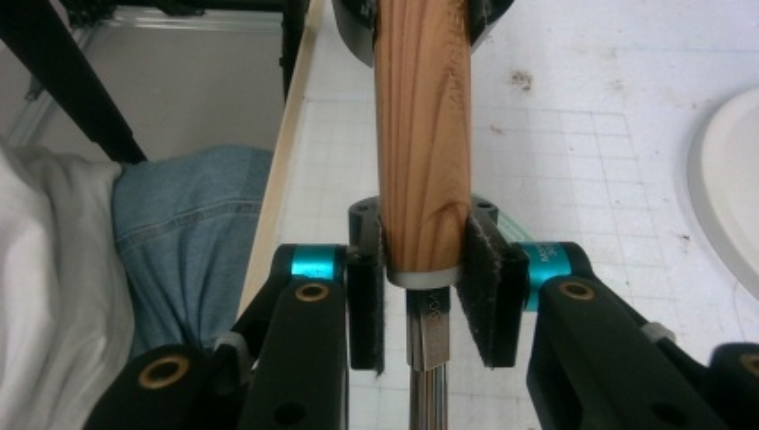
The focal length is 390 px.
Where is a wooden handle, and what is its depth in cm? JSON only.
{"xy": [423, 76], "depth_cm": 8.2}
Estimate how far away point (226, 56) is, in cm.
124.0
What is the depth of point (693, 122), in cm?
28.0
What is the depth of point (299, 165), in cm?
27.3
